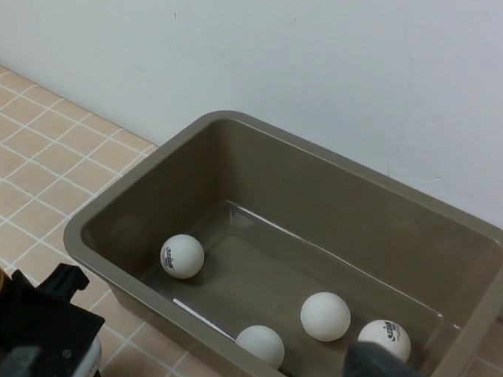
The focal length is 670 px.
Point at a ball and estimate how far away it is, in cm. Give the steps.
Position in the image: (325, 313)
Opposite edges: (307, 298), (342, 334)
Apparent size = sqrt((342 - 307)**2 + (334 - 298)**2) = 50 px
Actual size ~ 3.9 cm
Distance from the camera = focal length * actual size / apparent size = 670 * 3.9 / 50 = 52.3 cm
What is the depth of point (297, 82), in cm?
58.2
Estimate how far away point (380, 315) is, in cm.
58.2
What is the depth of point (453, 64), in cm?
48.0
